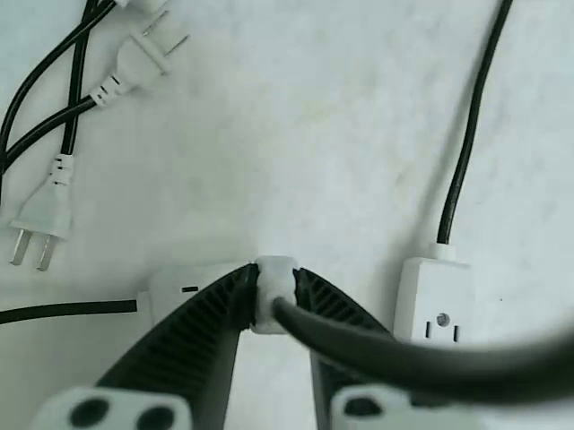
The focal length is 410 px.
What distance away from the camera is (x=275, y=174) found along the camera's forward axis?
0.643ft

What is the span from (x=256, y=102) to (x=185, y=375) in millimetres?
143

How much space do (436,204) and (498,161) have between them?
0.118 feet

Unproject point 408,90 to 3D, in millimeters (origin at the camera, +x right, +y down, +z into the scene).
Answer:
(61, -57, 197)

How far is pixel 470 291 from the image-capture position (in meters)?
0.187

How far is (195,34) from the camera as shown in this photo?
20.0cm

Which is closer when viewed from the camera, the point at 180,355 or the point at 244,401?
the point at 180,355

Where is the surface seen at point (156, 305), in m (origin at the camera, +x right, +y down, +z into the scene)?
(-0.058, 0.045, 0.188)

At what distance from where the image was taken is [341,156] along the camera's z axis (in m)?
0.196

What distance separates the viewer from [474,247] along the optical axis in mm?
193

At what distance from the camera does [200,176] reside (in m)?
0.196

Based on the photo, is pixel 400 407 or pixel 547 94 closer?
pixel 400 407

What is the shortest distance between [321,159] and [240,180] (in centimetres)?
4.0

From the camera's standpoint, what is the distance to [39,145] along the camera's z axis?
0.644ft

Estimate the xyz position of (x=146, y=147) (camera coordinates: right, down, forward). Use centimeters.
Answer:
(-6.5, -3.0, 19.7)

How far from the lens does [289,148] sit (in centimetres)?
19.6

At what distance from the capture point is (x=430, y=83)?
19.7cm

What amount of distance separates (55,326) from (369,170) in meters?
0.166

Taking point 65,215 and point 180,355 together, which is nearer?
point 180,355

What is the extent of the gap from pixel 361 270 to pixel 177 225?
9.1 centimetres

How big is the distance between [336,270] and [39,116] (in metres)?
0.161
